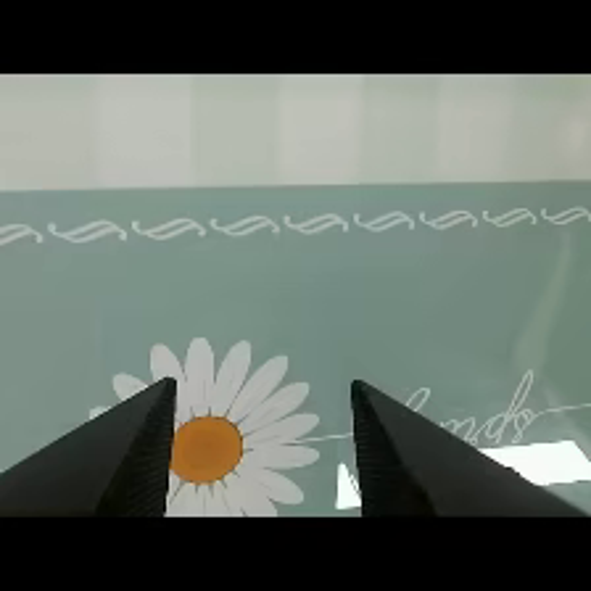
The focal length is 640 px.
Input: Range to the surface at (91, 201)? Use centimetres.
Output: 27 cm
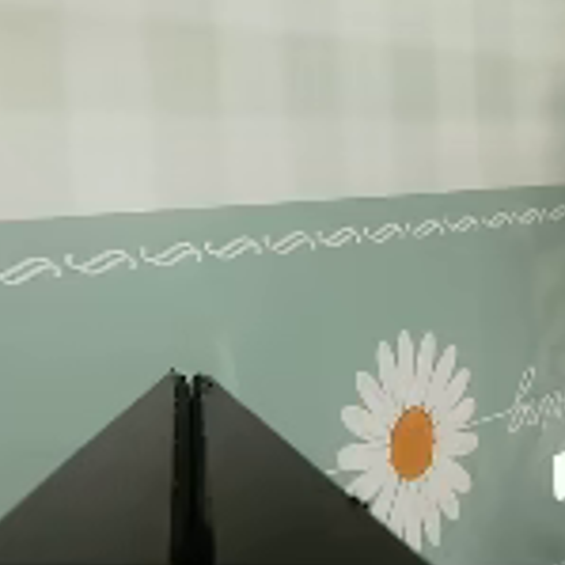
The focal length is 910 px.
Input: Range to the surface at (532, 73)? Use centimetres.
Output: 55 cm
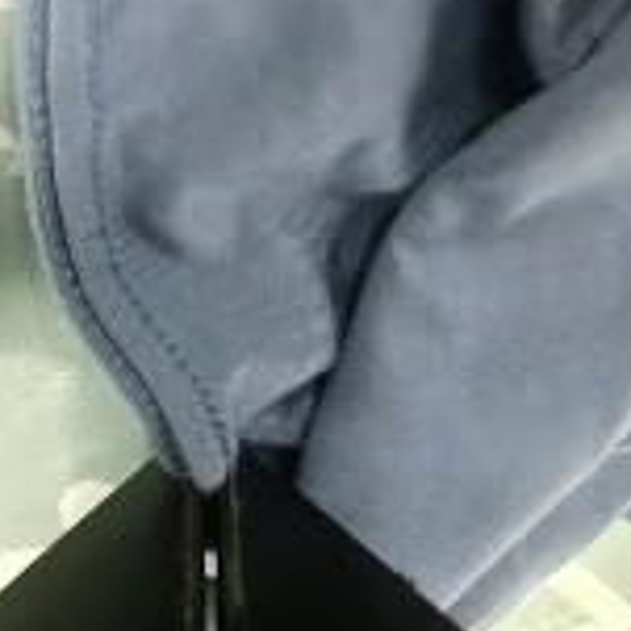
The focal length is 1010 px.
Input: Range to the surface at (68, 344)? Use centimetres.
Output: 16 cm
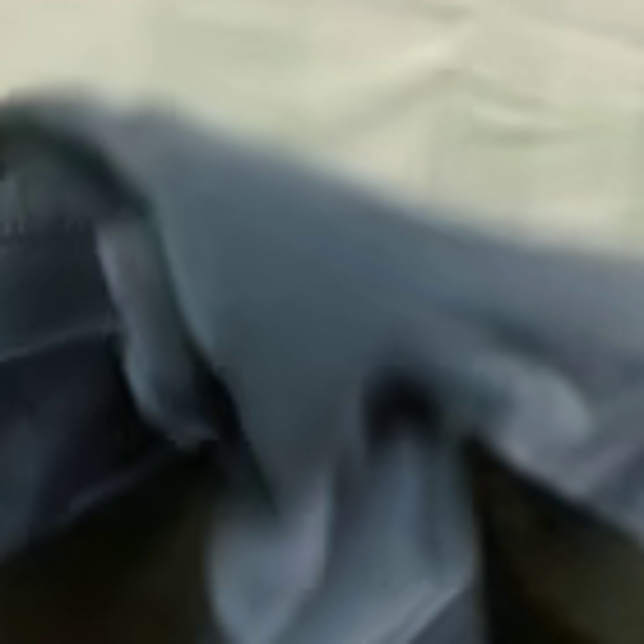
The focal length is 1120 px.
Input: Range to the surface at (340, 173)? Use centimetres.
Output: 25 cm
